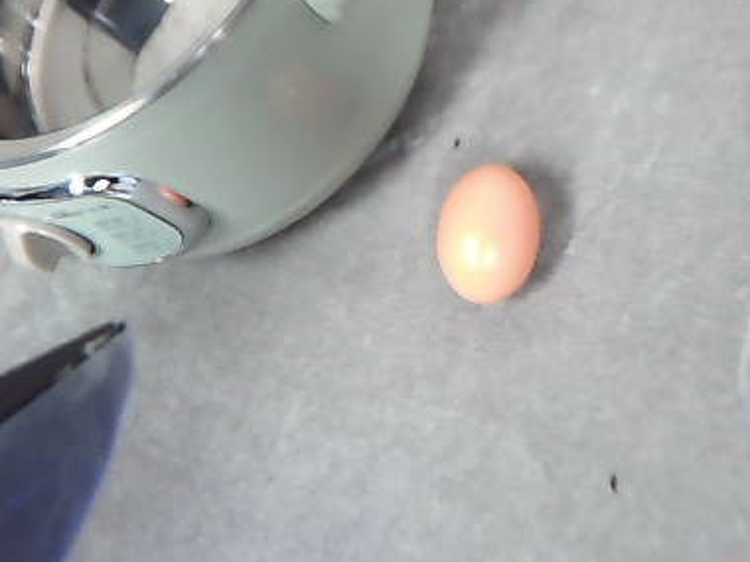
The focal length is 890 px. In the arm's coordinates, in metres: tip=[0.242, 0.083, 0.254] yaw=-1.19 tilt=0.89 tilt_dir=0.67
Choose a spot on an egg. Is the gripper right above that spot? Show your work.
Egg: pixel (492, 233)
Going straight down, the gripper lands at: (671, 538)
Gap right in the picture ≈ -0.054 m
Gap up in the picture ≈ 0.111 m
Picture right, in the arm's axes = (cos(yaw), sin(yaw)) = (cos(-1.19), sin(-1.19)) = (0.372, -0.928)
Picture up, in the arm's axes = (-sin(yaw), cos(yaw)) = (0.928, 0.372)
Move = gap right × picture right + gap up × picture up = -0.054 × (0.372, -0.928) + 0.111 × (0.928, 0.372) = (0.083, 0.091) m
Goal = tip + move = (0.242, 0.083) + (0.083, 0.091) = (0.325, 0.174) m
Distance to move = √(0.083² + 0.091²) = 0.123 m
Lined up (within 0.02 m)? 0.123 ≥ 0.02, so no
